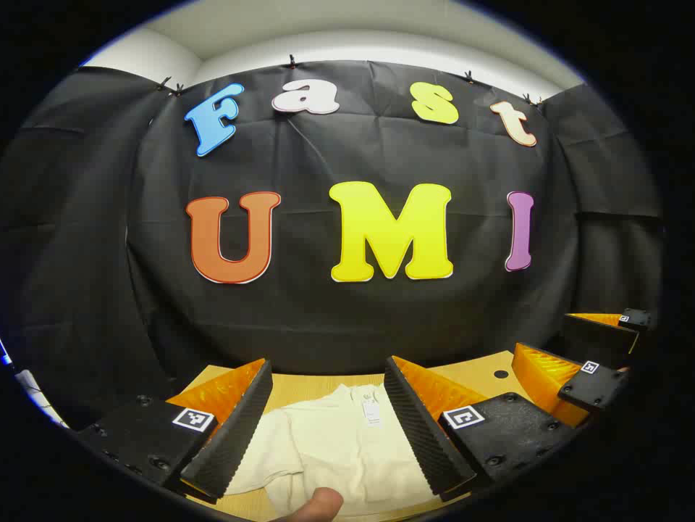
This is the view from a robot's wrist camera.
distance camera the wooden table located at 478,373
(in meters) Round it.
Its depth is about 0.58 m.
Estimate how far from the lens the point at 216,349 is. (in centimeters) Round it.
Depth: 62 cm.
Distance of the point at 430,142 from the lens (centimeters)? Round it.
It's about 61 cm away.
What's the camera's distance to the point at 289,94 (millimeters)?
The point at 289,94 sits about 573 mm away.
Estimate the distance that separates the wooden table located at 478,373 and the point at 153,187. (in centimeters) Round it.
That's roughly 127 cm.
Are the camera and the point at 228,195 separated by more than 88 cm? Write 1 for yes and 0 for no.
0
